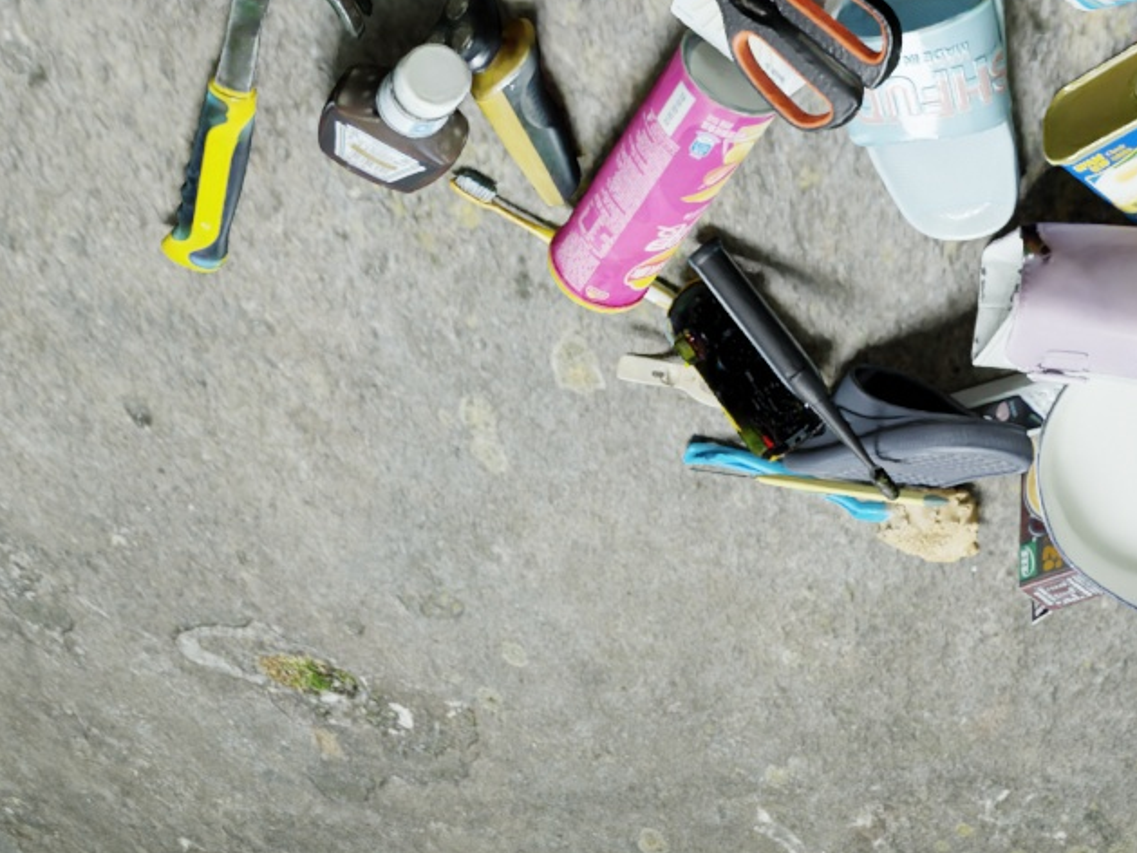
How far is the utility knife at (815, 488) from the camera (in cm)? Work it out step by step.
Edge pixels: (693, 468), (968, 494)
Actual size across the line of sight ≈ 20.9 cm
Size in the image = √((968 - 693)² + (494 - 468)²) = 276 px
Focal length ≈ 1660 px
Depth = focal length · actual size / size in the image = 1660 · 20.9 / 276 = 125.7 cm
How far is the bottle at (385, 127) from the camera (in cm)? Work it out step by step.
Edge pixels: (319, 123), (468, 123)
Actual size across the line of sight ≈ 8.5 cm
Size in the image = 468 - 319 = 149 px
Depth = focal length · actual size / size in the image = 1660 · 8.5 / 149 = 94.7 cm
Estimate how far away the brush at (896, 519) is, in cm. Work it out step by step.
Edge pixels: (684, 463), (979, 521)
Actual size across the line of sight ≈ 23.9 cm
Size in the image = √((979 - 684)² + (521 - 463)²) = 301 px
Depth = focal length · actual size / size in the image = 1660 · 23.9 / 301 = 131.8 cm
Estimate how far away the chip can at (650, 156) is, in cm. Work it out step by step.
Edge pixels: (736, 66), (567, 296)
Actual size across the line of sight ≈ 17.3 cm
Size in the image = √((736 - 567)² + (296 - 66)²) = 285 px
Depth = focal length · actual size / size in the image = 1660 · 17.3 / 285 = 100.8 cm
